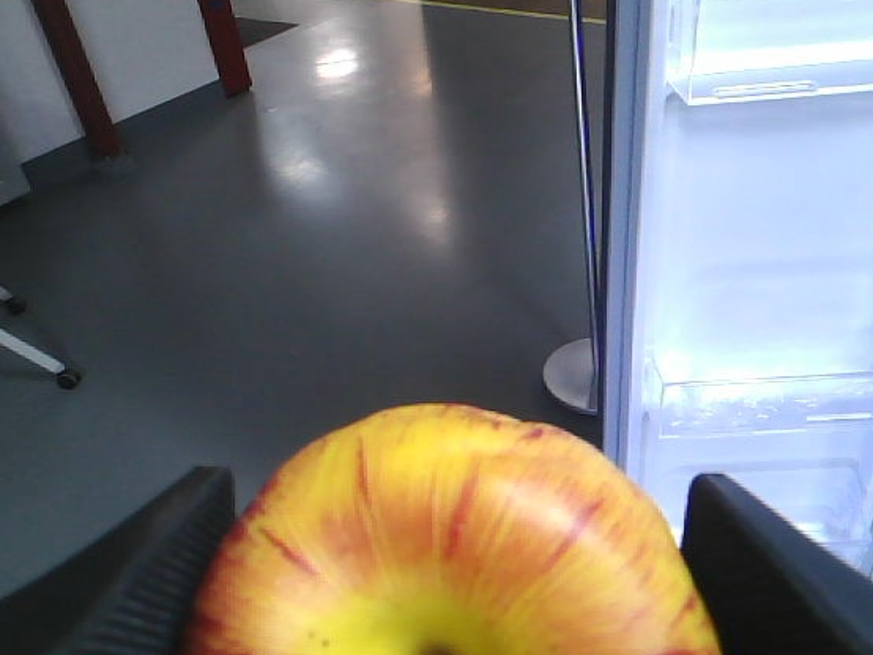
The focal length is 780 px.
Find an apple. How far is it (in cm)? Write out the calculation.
Location: (453, 517)
Endpoints: (208, 569), (686, 569)
Apparent span = 686 - 208 = 478 px
True span ≈ 5.6 cm
Distance from the camera = focal length × true span / apparent span = 780 × 5.6 / 478 = 9.1 cm
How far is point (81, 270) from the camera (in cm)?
264.7
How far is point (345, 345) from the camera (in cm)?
214.5
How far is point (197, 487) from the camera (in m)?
0.100
